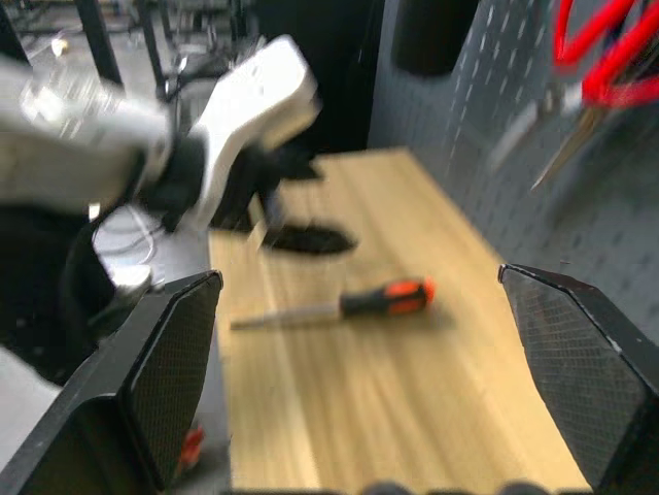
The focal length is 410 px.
farther from lens, pixel (334, 439) or pixel (109, 107) - Pixel (334, 439).
camera range gap pixel (132, 182) over pixel (110, 353) - 0.154 metres.
viewer distance to pixel (378, 173) - 0.531 metres.
pixel (412, 474) depth estimate - 0.263 metres.
distance from camera to pixel (503, 467) - 0.267 metres.
